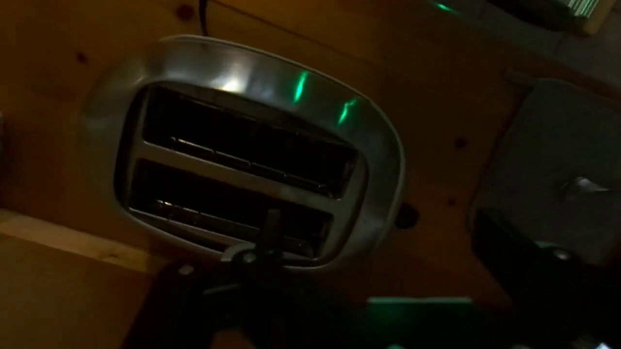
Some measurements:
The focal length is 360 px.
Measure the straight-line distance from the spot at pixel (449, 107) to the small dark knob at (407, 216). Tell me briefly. About 18.6 cm apart.
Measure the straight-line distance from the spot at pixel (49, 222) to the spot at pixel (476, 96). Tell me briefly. About 53.1 cm apart.
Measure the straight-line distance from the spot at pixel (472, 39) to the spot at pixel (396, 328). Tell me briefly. About 39.4 cm apart.
